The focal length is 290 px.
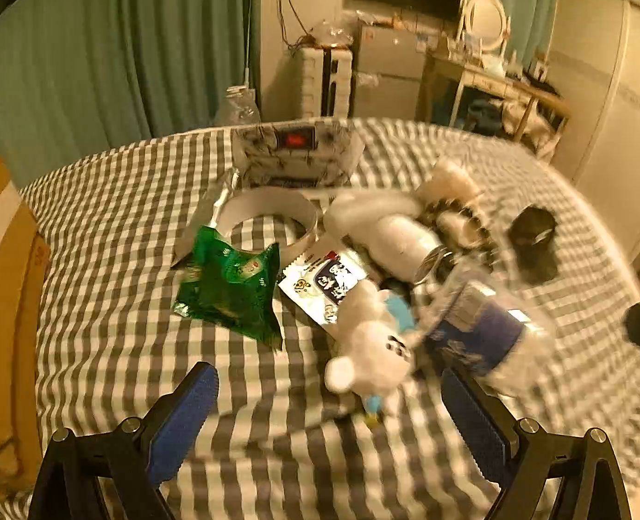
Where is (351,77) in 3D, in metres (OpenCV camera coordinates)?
(0.161, -0.999, 1.313)

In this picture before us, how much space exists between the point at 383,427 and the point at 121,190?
365 millimetres

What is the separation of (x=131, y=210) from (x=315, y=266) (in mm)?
218

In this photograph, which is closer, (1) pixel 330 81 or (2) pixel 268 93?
(1) pixel 330 81

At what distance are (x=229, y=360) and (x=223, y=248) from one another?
0.071m

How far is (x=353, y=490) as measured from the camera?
0.117 meters

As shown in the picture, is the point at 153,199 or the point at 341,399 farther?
the point at 153,199

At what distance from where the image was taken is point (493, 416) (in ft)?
0.208

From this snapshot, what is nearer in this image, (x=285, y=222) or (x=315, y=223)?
(x=315, y=223)

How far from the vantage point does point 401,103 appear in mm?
1445

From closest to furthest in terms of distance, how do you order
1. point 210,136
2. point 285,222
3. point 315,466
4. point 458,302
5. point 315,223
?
1. point 315,466
2. point 458,302
3. point 315,223
4. point 285,222
5. point 210,136

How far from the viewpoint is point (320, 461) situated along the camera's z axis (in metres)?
0.127

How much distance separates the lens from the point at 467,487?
11.1cm

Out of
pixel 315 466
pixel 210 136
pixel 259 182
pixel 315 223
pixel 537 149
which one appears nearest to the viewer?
pixel 315 466

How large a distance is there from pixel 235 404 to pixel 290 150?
8.80 inches

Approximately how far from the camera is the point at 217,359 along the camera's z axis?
163 millimetres

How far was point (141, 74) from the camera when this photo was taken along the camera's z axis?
1.316m

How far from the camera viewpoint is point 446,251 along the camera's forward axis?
0.229 m

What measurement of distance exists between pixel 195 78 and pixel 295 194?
6.207 ft

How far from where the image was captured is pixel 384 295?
6.14 inches

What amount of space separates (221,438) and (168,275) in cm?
13.5

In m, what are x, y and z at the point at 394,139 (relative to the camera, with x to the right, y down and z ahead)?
(0.090, -0.151, 0.322)

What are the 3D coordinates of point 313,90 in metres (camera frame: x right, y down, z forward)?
(-0.041, -0.897, 1.320)
